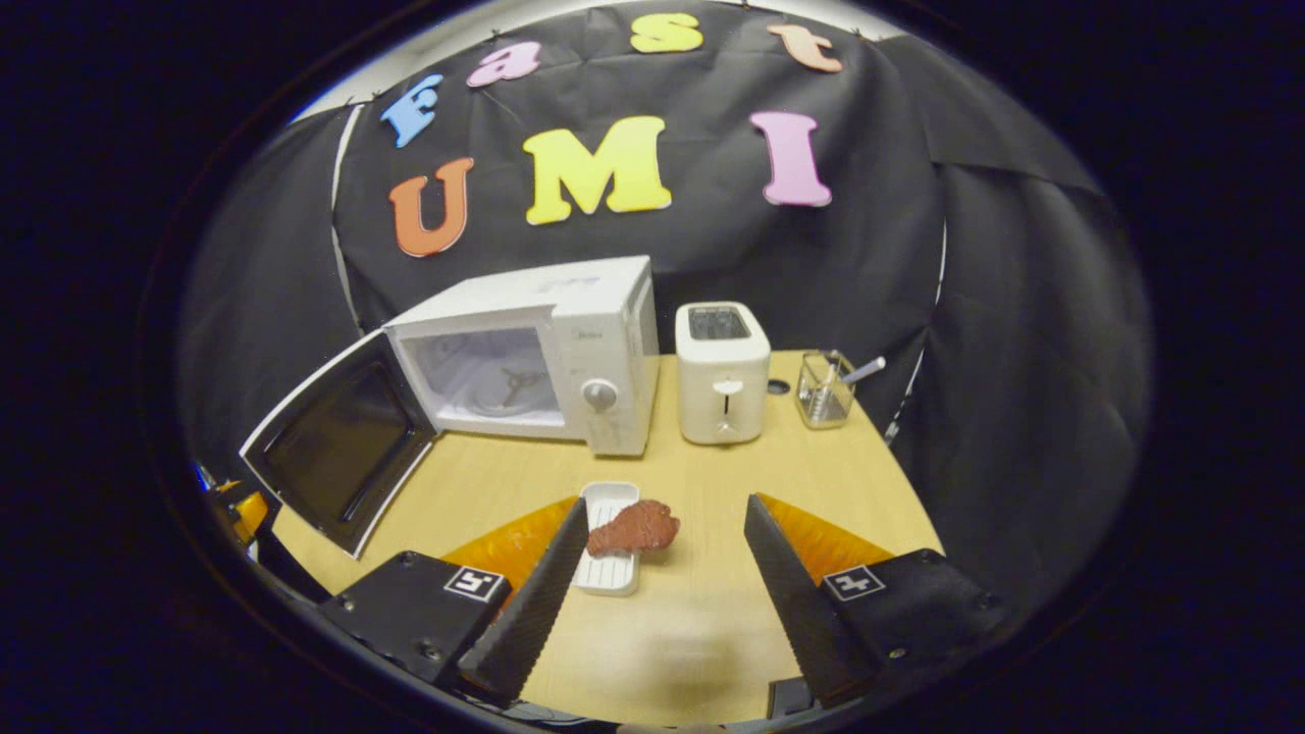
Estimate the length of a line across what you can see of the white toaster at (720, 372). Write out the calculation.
True size ≈ 12.1 cm
Edge pixels: (678, 374), (768, 370)
Size in pixels = √((768 - 678)² + (374 - 370)²) = 90 px
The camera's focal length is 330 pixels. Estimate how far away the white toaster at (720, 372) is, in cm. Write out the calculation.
Distance from the camera = focal length · true size / size in pixels = 330 · 12.1 / 90 = 44.4 cm
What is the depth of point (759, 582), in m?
0.271
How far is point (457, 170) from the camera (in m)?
0.588
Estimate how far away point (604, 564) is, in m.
0.298
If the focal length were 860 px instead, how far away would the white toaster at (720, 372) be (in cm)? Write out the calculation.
Distance from the camera = focal length · true size / size in pixels = 860 · 12.1 / 90 = 115.6 cm
